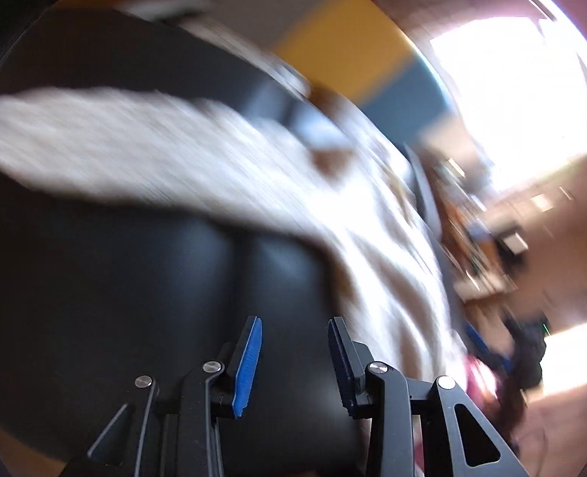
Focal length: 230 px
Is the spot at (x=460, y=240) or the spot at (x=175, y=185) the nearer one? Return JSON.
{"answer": "spot at (x=175, y=185)"}
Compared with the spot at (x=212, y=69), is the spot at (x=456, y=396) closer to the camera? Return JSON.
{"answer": true}
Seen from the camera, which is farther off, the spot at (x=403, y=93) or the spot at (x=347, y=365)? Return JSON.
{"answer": "spot at (x=403, y=93)"}
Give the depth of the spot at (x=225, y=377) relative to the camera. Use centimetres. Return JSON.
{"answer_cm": 6.6}
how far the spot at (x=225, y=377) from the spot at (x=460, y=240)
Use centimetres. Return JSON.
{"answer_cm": 173.8}
